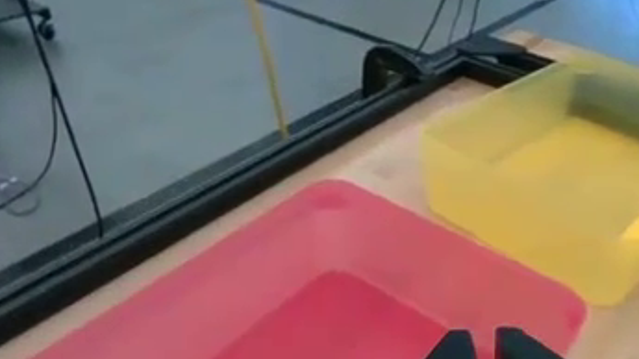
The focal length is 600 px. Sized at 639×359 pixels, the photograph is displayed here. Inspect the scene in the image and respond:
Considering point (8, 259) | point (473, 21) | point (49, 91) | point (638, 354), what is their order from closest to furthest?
point (638, 354), point (8, 259), point (49, 91), point (473, 21)

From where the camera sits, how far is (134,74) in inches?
110.54

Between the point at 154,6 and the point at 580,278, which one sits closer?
the point at 580,278

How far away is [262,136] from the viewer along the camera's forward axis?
2357 mm

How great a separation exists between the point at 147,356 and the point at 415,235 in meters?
0.16

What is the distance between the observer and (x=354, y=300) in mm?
391

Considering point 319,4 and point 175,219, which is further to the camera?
point 319,4

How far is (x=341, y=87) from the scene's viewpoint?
2.70 m

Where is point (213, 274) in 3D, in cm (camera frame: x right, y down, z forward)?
(-5.8, 5.4, 34.7)

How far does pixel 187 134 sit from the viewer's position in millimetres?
2372

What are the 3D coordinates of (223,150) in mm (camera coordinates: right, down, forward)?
(-332, -97, 2268)

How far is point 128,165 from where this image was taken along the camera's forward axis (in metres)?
2.20

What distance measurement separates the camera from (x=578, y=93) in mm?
587

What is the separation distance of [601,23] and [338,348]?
3409 millimetres

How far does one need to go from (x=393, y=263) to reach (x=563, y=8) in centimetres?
352.0

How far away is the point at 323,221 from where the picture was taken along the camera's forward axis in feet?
1.30

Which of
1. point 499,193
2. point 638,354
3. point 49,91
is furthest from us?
point 49,91

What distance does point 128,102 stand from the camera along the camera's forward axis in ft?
8.50

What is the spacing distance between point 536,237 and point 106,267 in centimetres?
28.6

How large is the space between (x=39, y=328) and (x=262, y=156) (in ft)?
0.69

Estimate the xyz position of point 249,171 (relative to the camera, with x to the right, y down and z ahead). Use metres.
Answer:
(-0.054, -0.006, 0.500)

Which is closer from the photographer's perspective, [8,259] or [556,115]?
[556,115]

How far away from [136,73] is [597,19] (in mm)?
2432
